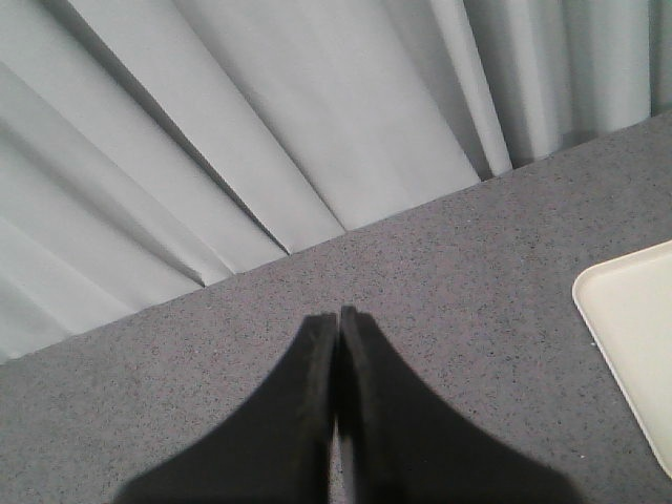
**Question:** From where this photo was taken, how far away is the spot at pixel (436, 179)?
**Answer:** That's 66.2 cm.

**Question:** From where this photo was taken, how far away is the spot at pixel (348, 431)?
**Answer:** That's 9.7 cm.

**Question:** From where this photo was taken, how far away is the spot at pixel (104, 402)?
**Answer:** That's 69.2 cm.

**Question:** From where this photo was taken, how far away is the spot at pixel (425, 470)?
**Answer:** That's 6.2 cm.

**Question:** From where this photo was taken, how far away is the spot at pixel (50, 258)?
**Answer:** That's 68.9 cm.

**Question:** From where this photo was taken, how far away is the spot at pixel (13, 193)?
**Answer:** That's 60.5 cm.

